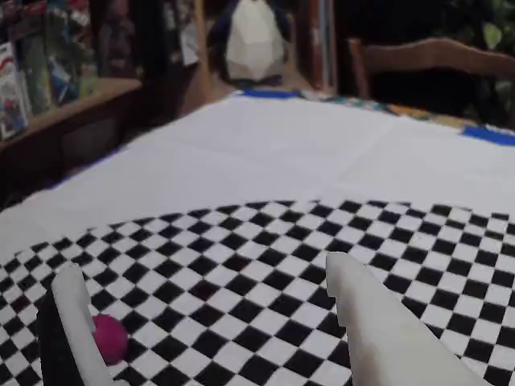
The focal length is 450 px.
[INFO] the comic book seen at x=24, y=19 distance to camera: 72.4 cm.
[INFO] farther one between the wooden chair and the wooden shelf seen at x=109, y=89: The wooden shelf.
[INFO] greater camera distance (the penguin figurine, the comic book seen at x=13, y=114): The penguin figurine.
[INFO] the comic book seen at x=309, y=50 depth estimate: 131.3 cm.
